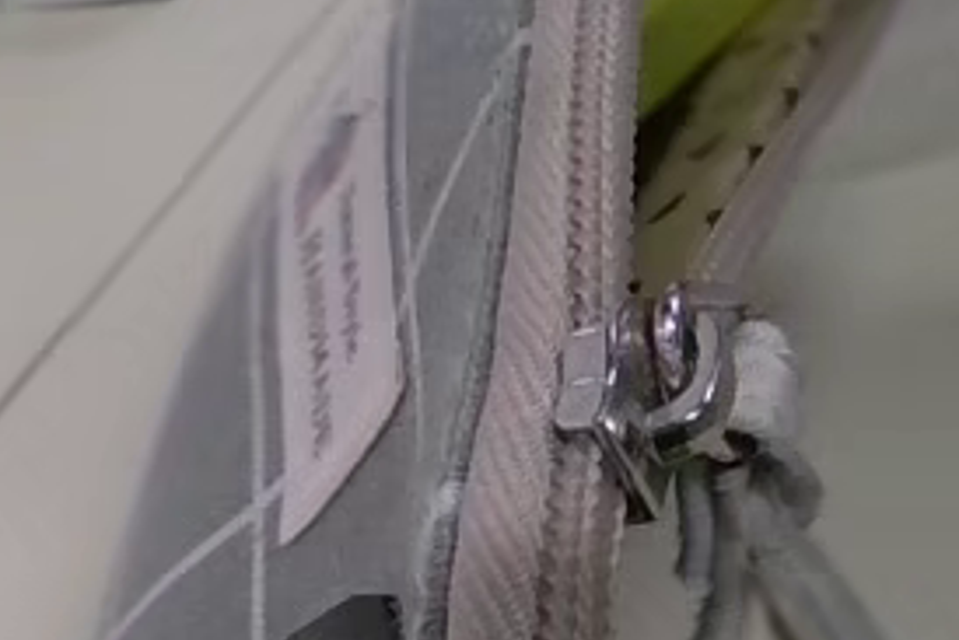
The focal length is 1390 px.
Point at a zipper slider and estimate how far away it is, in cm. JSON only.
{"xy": [649, 379], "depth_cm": 7.8}
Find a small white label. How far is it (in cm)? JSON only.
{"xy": [337, 340], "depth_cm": 12.1}
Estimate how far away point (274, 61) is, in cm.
32.0
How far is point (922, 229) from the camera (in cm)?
17.7
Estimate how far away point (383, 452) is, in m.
0.11
